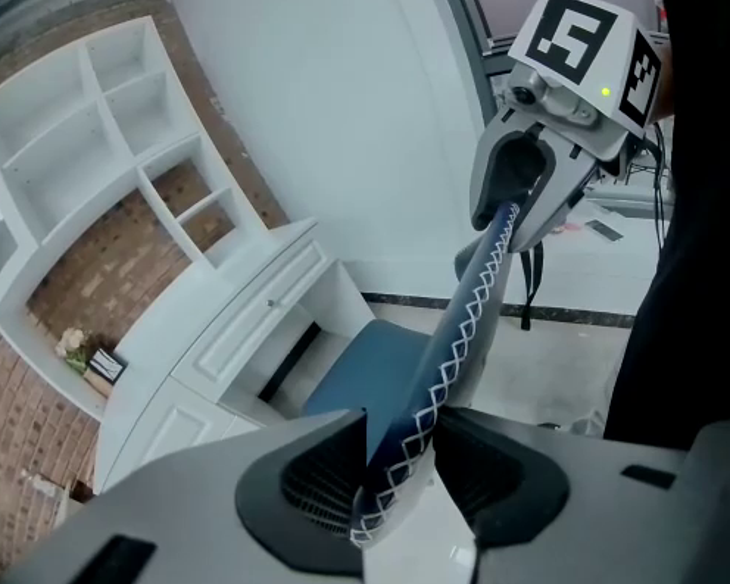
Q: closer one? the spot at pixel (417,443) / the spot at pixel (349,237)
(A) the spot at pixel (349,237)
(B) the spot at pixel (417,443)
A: B
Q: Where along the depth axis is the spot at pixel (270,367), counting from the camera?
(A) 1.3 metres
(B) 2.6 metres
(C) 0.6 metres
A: A
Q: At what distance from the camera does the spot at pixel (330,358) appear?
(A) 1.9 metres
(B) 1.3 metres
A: B
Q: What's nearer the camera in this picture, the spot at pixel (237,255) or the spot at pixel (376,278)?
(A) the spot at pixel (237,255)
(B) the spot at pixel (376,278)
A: A
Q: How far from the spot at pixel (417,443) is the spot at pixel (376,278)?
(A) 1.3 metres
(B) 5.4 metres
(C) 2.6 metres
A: A
